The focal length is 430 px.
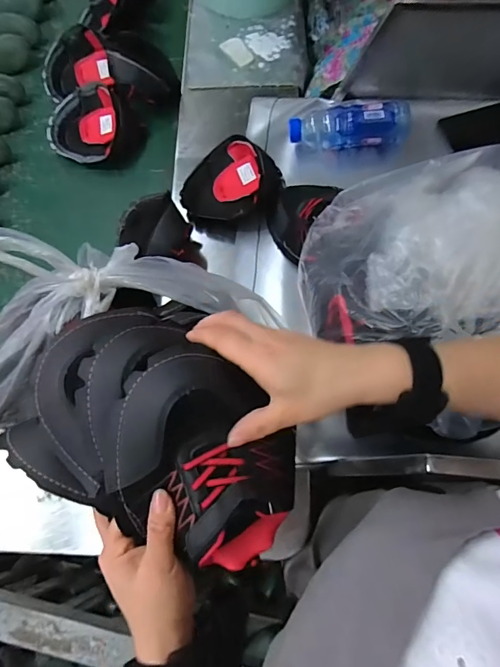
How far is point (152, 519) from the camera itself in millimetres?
324

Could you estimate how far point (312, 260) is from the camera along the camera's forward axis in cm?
60.0

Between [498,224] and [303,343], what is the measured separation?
274mm

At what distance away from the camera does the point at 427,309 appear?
1.467 ft

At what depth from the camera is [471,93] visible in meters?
0.839

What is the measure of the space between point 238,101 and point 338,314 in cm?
60.1

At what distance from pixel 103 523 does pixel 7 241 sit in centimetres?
28.2

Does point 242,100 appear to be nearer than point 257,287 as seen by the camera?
No

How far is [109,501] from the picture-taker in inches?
12.71

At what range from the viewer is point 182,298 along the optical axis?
462mm

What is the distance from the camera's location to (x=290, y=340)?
1.046ft

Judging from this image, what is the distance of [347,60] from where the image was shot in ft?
2.774

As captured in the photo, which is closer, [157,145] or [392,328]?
[392,328]

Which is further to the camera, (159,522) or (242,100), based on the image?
(242,100)

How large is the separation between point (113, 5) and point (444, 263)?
98.5 cm

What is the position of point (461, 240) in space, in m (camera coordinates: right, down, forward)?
(0.216, -0.095, 0.435)

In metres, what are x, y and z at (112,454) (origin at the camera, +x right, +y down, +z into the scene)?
(-0.101, 0.089, 0.313)

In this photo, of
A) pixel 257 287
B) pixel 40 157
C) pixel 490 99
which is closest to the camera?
pixel 257 287

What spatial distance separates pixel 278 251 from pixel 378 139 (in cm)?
27.9

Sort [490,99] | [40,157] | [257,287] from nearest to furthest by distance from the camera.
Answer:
[257,287] < [490,99] < [40,157]

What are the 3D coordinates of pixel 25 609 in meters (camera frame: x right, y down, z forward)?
(-0.268, 0.328, 0.508)

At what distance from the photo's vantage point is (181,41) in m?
0.990

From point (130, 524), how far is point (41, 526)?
0.437m
